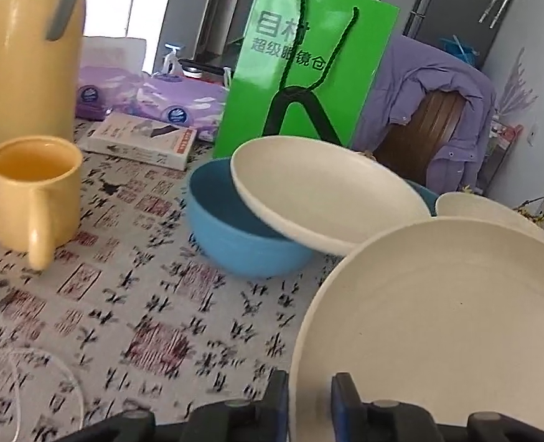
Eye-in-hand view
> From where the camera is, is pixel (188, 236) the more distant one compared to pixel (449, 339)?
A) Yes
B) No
A
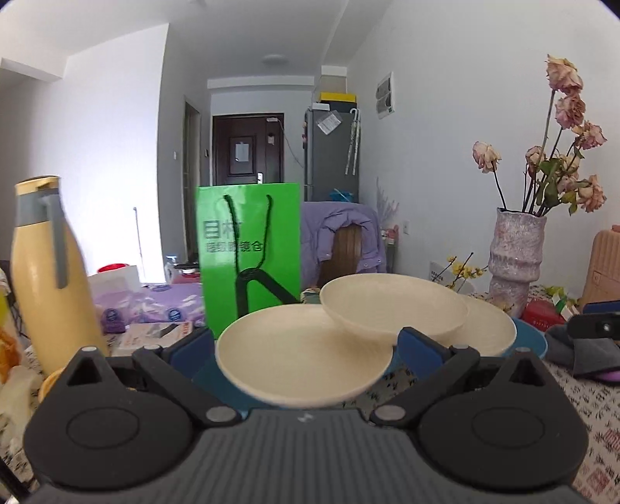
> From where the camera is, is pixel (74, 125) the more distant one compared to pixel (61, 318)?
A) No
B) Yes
B
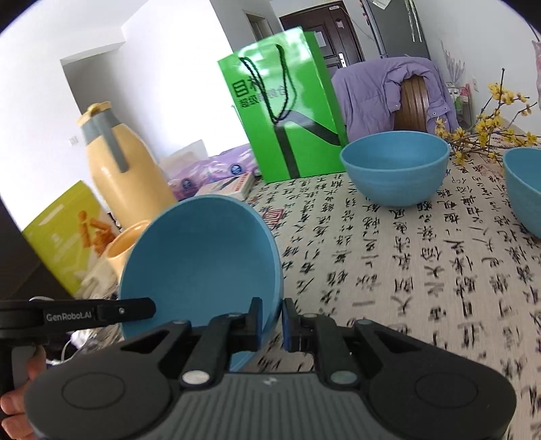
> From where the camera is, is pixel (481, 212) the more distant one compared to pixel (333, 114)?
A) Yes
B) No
B
